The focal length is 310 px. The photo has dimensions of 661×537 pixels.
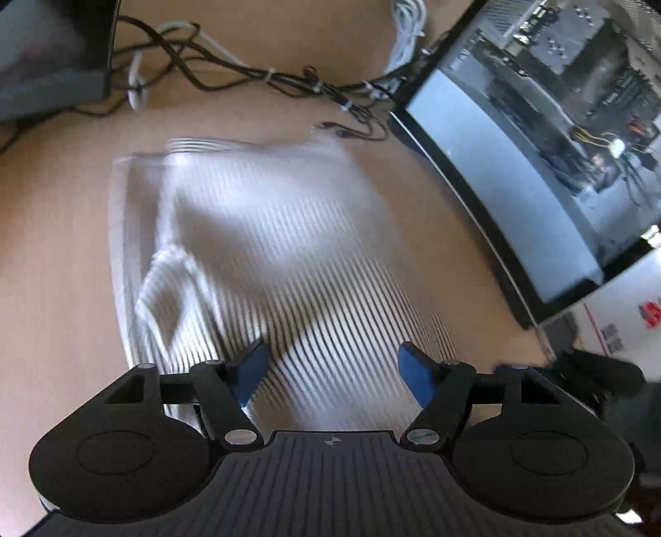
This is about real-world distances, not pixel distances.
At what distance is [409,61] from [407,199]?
0.750 ft

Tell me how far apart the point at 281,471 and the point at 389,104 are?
49.0cm

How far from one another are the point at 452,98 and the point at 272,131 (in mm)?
231

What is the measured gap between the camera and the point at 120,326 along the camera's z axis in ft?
0.47

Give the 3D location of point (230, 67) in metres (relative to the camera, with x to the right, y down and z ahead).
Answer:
(-0.114, -0.234, 0.274)

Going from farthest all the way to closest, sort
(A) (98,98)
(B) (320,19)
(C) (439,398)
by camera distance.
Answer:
(B) (320,19)
(A) (98,98)
(C) (439,398)

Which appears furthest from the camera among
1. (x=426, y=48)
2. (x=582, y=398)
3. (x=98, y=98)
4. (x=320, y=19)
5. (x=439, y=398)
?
(x=426, y=48)

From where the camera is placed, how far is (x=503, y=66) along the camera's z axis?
0.26m

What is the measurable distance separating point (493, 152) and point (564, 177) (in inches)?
3.55

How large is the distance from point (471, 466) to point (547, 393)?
43mm

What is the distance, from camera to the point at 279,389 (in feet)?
0.45

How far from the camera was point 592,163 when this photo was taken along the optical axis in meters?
0.21

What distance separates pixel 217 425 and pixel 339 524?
0.125 ft

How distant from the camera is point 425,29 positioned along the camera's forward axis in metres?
0.32

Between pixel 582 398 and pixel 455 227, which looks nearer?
pixel 582 398

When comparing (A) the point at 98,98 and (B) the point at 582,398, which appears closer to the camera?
(B) the point at 582,398

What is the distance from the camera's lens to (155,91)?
245mm

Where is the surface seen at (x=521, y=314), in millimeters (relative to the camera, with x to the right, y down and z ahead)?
(210, 39, 309)

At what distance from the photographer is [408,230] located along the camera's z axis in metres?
0.30

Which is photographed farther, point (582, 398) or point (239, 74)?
point (239, 74)

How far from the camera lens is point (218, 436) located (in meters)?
0.06

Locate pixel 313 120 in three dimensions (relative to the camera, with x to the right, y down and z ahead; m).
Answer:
(-0.024, -0.183, 0.326)

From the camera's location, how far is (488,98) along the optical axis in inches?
11.49
